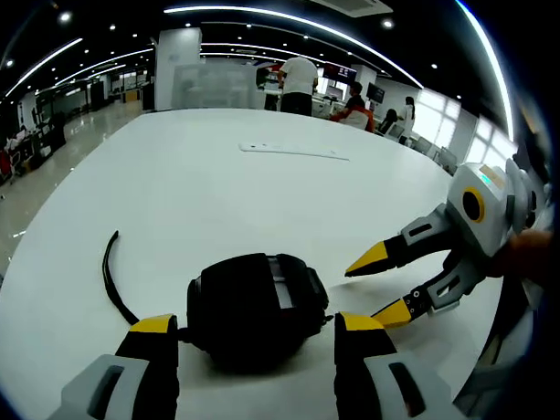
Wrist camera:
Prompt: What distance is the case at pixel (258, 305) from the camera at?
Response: 7.2 cm or so.

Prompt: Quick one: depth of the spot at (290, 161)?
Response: Approximately 39.2 cm.

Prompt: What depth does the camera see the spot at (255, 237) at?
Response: Maybe 21.5 cm.

